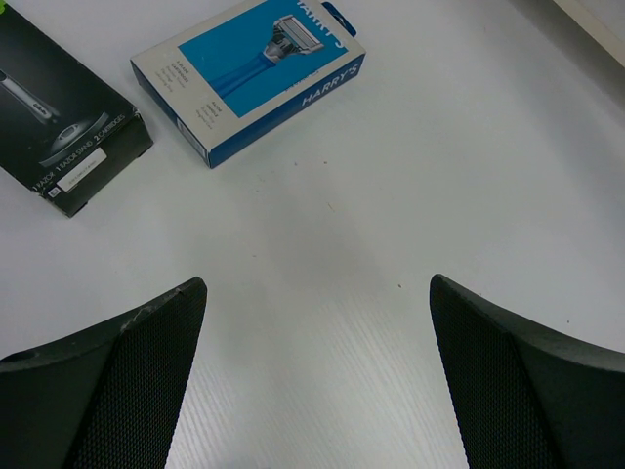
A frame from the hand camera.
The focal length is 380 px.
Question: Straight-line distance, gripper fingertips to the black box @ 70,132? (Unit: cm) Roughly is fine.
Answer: 24

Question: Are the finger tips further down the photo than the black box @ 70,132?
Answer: yes

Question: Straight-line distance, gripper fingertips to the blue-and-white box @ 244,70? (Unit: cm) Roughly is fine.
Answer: 27

